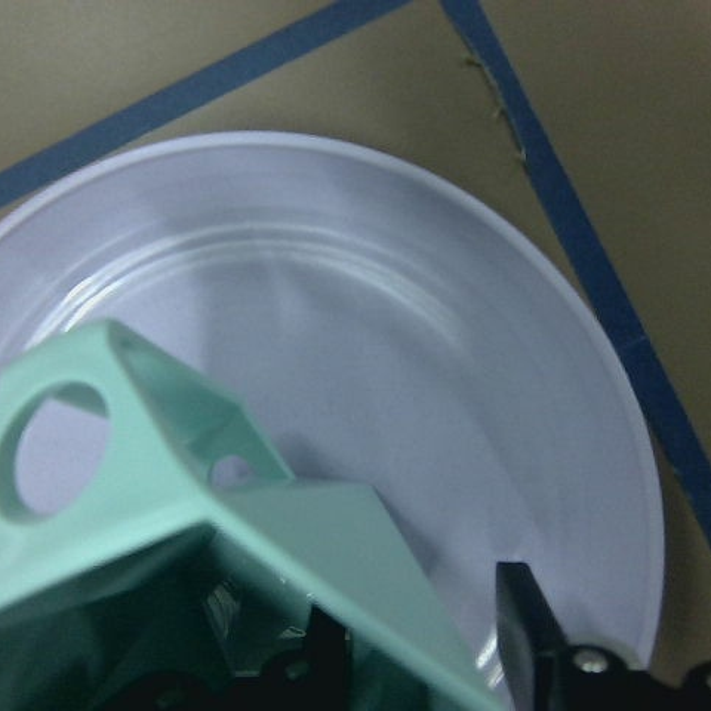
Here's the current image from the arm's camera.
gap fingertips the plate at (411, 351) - 0.06 meters
